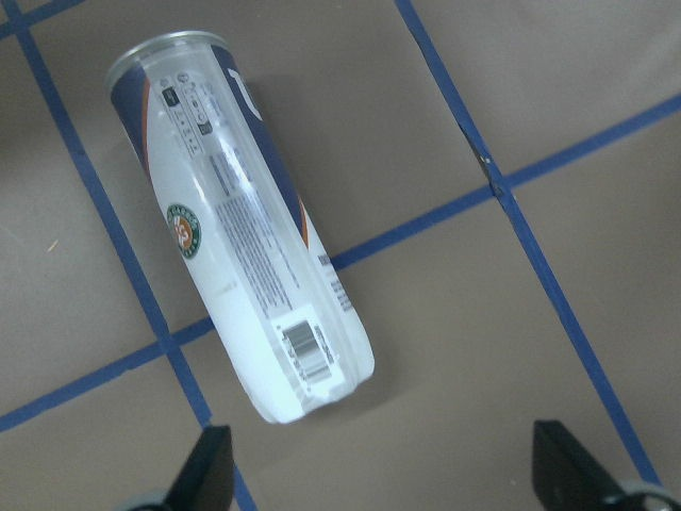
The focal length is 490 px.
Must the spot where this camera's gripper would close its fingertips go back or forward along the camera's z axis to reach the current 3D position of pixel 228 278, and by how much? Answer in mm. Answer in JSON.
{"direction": "forward", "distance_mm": 89}

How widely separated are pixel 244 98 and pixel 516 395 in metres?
0.246

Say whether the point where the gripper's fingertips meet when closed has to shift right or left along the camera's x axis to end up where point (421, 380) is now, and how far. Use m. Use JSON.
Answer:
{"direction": "right", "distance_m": 0.039}

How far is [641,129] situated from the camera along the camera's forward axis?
32.8 centimetres

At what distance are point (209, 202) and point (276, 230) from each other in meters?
0.036

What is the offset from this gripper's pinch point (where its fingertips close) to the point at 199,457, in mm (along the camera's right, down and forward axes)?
(-49, -7, -34)

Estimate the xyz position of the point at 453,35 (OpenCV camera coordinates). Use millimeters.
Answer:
(75, -149, 331)

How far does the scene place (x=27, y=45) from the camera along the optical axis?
1.080 feet

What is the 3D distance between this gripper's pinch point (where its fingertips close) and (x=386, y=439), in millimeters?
167

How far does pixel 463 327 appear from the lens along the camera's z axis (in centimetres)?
32.0

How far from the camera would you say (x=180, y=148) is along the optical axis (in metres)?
0.251

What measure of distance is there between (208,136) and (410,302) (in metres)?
0.160

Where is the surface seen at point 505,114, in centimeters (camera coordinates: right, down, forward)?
(10.9, -9.5, 32.8)

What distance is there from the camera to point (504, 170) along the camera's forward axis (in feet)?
1.069

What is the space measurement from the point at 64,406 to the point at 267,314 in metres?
0.171

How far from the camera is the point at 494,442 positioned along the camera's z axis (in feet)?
1.037

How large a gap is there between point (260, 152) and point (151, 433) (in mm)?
193

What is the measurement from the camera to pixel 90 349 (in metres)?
0.318

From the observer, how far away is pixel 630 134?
1.075 feet

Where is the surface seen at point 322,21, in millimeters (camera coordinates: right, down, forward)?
(-13, -158, 331)

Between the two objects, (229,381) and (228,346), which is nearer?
(228,346)

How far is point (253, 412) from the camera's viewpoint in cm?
31.7

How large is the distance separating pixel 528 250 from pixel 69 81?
32.4 cm

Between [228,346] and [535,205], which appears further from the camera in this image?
[535,205]

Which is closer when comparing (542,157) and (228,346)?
(228,346)
